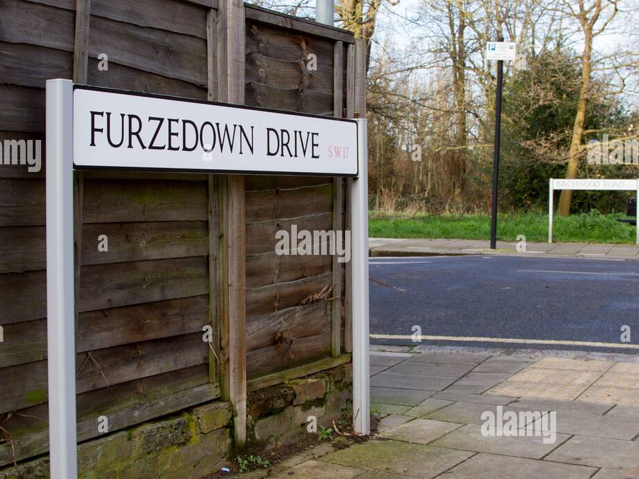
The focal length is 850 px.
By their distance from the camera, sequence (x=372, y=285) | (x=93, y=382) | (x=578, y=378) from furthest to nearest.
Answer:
(x=372, y=285) > (x=578, y=378) > (x=93, y=382)

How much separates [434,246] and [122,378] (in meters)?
14.7

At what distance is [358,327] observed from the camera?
211 inches

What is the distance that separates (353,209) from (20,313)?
8.02 ft

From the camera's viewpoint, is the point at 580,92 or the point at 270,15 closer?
the point at 270,15

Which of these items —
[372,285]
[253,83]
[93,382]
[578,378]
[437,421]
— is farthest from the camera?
[372,285]

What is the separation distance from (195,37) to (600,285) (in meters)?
9.05

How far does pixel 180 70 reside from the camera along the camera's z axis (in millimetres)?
4250

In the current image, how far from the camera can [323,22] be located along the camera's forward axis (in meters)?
6.78

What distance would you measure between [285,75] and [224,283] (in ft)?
4.37

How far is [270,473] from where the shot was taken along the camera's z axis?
4522 millimetres

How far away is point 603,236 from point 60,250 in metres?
18.1

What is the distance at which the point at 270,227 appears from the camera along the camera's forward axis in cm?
494

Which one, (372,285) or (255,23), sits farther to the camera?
(372,285)

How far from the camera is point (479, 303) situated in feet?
34.9

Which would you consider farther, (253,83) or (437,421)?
(437,421)

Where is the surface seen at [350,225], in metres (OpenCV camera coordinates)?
(0.20, -0.09, 5.58)

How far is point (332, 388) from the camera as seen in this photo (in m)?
5.40

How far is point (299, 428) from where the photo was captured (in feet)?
16.7

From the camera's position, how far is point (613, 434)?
5.22 m

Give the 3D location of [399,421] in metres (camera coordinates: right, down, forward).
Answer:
(0.53, 1.21, 5.63)

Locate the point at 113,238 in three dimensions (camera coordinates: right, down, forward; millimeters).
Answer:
(-934, -4, 3866)

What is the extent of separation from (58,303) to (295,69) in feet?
7.75
